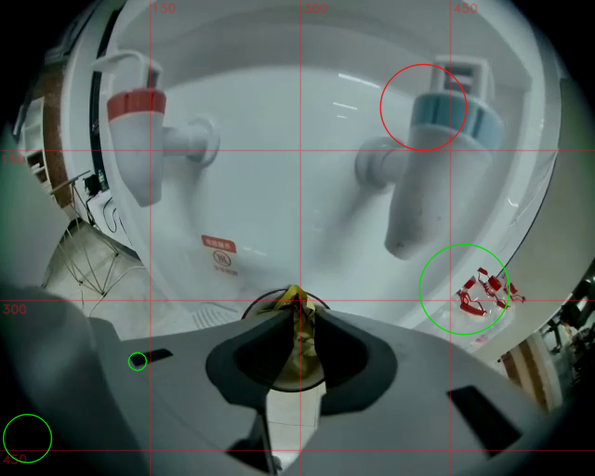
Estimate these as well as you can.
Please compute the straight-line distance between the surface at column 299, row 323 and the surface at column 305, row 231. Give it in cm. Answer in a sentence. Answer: That's roughly 7.3 cm.
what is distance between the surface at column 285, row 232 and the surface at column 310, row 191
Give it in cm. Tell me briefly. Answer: Around 3.3 cm, point to point.
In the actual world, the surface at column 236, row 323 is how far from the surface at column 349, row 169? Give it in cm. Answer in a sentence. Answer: I get 11.4 cm.
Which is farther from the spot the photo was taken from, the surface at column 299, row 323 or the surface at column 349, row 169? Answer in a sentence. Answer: The surface at column 299, row 323 sits farther back.
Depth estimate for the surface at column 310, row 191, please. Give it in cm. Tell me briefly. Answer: Roughly 8.2 cm.
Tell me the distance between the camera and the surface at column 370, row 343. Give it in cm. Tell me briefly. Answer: About 5.3 cm from the camera.
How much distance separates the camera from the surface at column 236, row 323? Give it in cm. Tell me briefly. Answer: Depth: 7.4 cm.
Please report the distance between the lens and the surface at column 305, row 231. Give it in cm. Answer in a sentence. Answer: The camera is 9.4 cm from the surface at column 305, row 231.
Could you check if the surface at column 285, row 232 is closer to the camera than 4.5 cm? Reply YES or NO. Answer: NO
